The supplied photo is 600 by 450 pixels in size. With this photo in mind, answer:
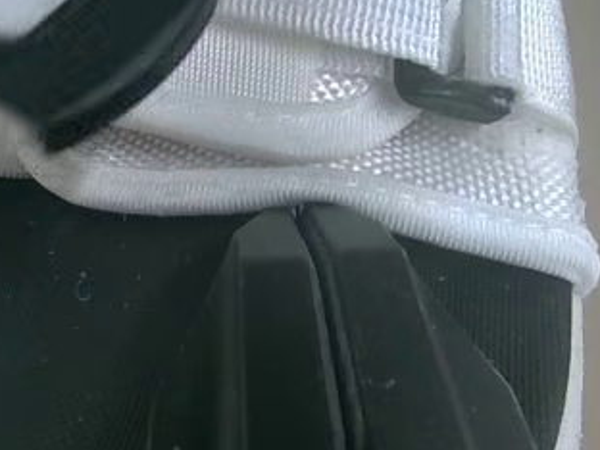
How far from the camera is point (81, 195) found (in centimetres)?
10.0

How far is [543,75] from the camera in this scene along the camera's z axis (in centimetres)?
11.2

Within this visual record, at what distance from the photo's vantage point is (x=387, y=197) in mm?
101

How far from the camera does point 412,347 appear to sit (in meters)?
0.065

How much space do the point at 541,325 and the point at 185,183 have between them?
1.98 inches

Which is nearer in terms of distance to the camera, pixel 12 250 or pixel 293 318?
pixel 293 318

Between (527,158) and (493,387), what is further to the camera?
(527,158)

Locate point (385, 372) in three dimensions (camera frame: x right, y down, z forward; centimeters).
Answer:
(0.7, 1.2, 6.2)

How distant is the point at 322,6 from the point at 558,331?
5.2cm

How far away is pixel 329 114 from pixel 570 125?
0.039 m

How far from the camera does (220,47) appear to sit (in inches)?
3.74

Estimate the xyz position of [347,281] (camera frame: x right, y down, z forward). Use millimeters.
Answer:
(4, 5, 72)

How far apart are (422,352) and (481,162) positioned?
50 mm

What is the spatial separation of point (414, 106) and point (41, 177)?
5.3 cm

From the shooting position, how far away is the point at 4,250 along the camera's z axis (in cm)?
10.3

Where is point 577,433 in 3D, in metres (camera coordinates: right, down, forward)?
(0.036, 0.027, 0.102)

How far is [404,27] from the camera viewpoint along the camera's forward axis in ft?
0.334

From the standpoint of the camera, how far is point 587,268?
0.109 meters

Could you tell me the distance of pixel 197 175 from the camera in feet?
0.328

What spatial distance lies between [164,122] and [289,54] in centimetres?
1.9

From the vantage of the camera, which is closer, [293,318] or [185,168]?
[293,318]
